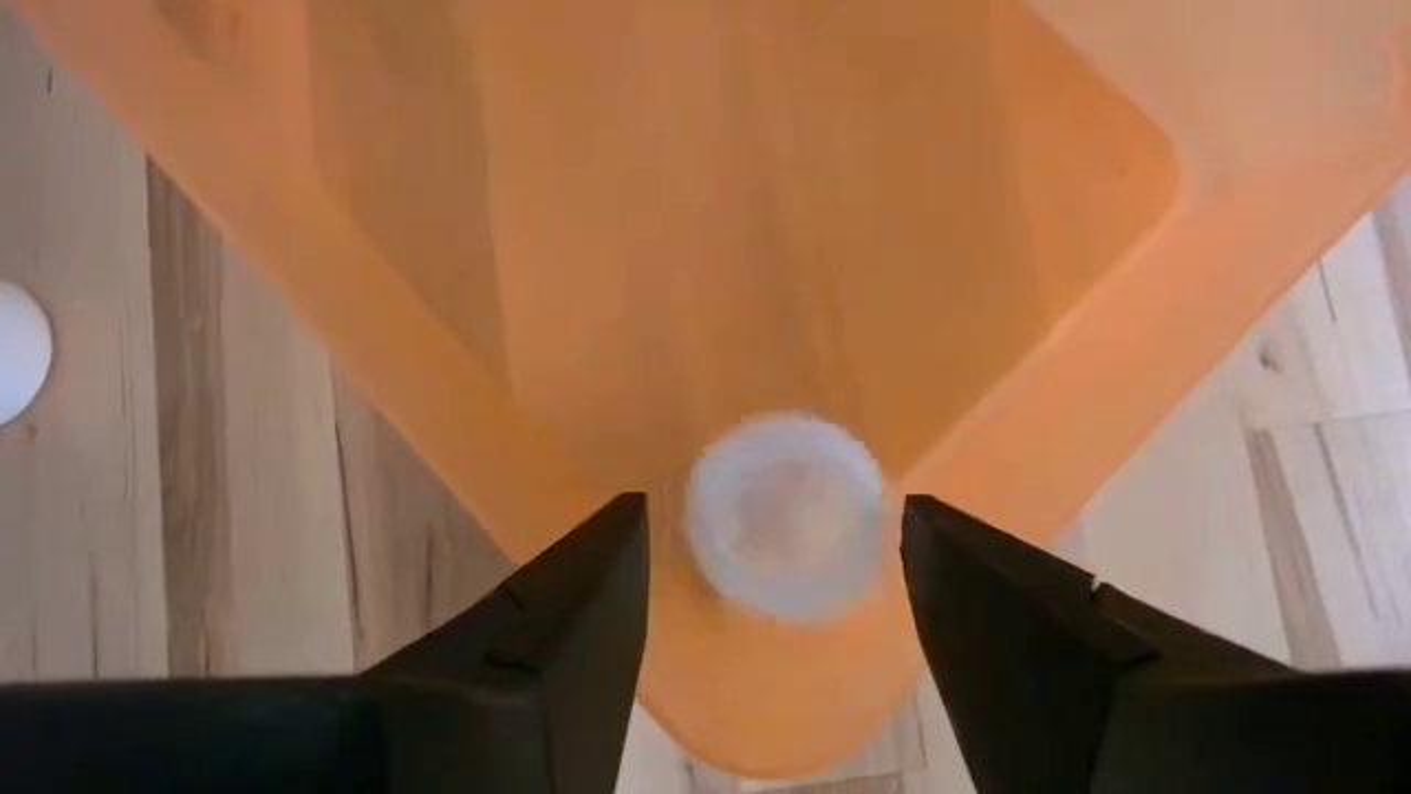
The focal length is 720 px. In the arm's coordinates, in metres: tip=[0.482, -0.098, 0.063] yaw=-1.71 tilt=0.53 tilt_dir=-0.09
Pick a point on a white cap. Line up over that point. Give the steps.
White cap: at (27, 340)
Going straight down, the gripper lands at: (769, 521)
Error right in the image ≈ -0.182 m
Error up in the image ≈ 0.042 m
Image right, in the arm's axes = (cos(yaw), sin(yaw)) = (cos(-1.71), sin(-1.71)) = (-0.139, -0.990)
Image up, in the arm's axes = (-sin(yaw), cos(yaw)) = (0.990, -0.139)
Move = error right × image right + error up × image up = -0.182 × (-0.139, -0.990) + 0.042 × (0.990, -0.139) = (0.067, 0.174) m
Goal = tip + move = (0.482, -0.098) + (0.067, 0.174) = (0.549, 0.076) m
Distance to move = √(0.067² + 0.174²) = 0.186 m
Lined up to begin with (within 0.02 m)? 0.186 ≥ 0.02, so no
